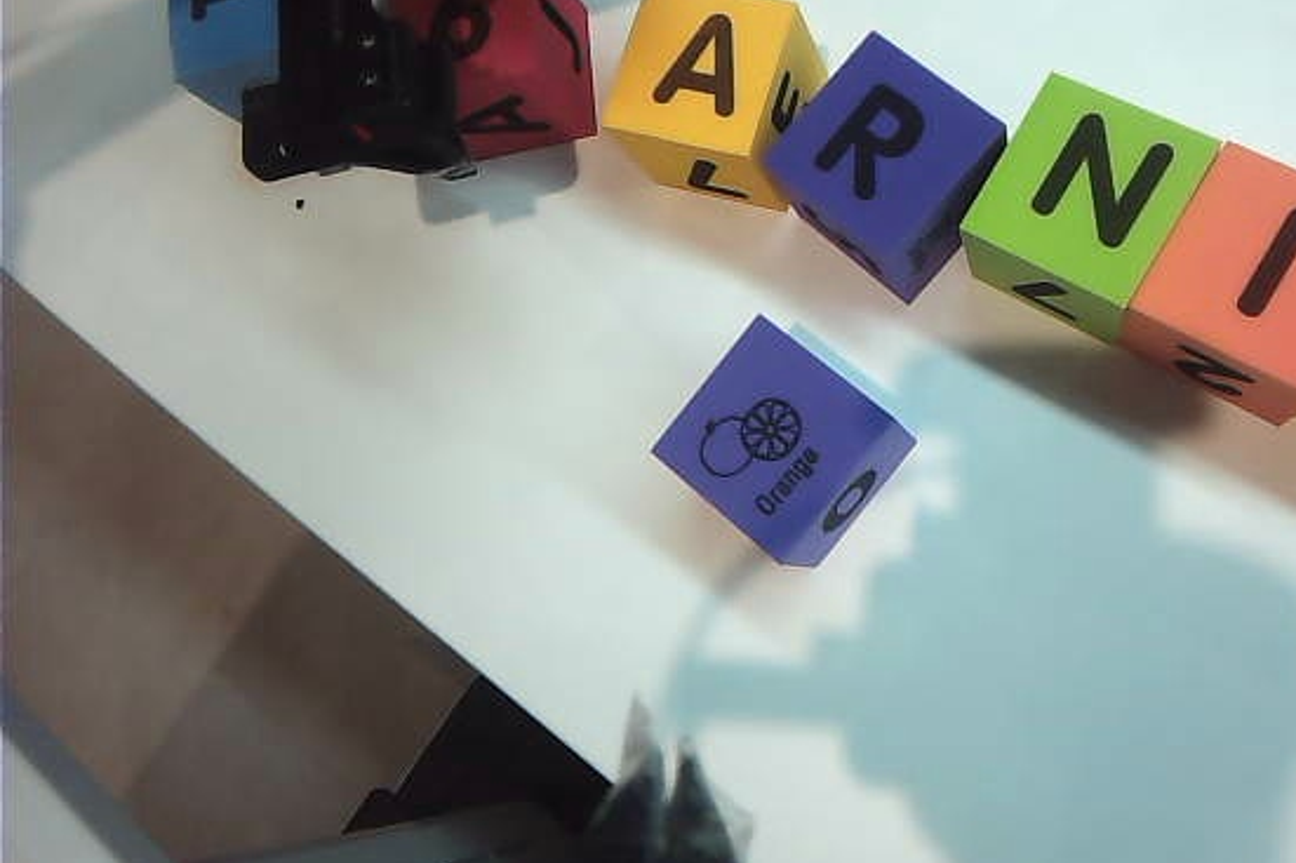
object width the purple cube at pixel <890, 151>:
56 millimetres
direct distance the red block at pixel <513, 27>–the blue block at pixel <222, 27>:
118 millimetres
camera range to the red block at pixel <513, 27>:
353 millimetres
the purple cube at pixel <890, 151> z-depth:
312 millimetres
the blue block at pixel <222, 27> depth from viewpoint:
387 millimetres
